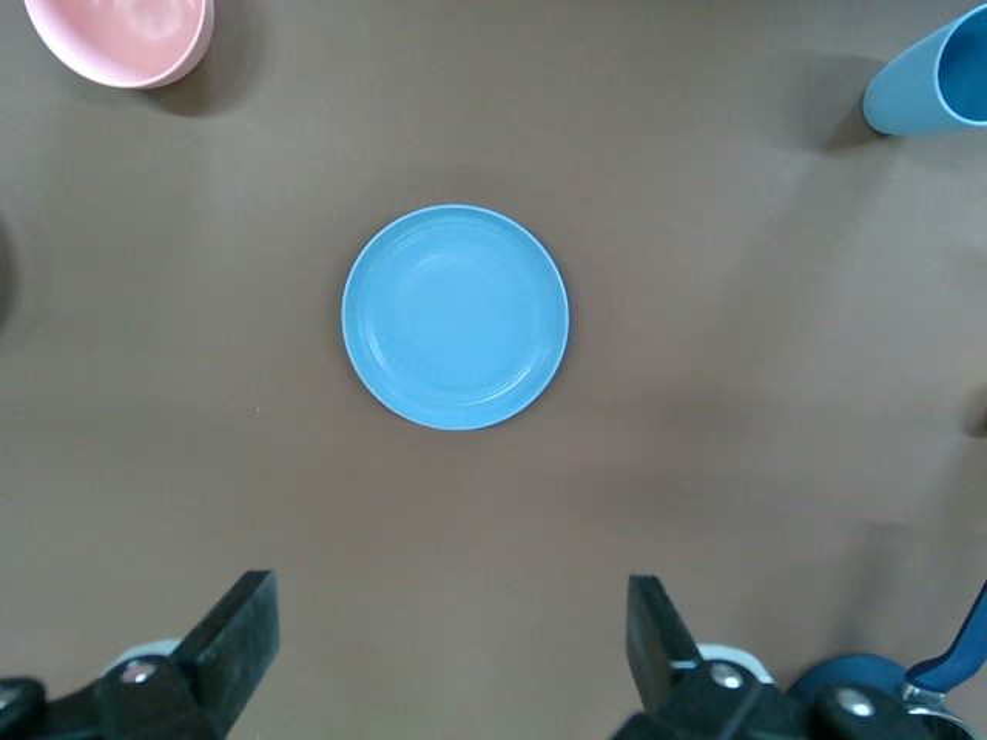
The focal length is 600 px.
(1) Check whether the round mid-blue plate at [454, 296] measures more than 9 cm from side to side.
Solution: yes
(2) Depth estimate for the round mid-blue plate at [454, 296], please. Measure in cm. A rough figure will do. Reply in plain English.
Solution: The camera depth at the round mid-blue plate at [454, 296] is 54 cm.
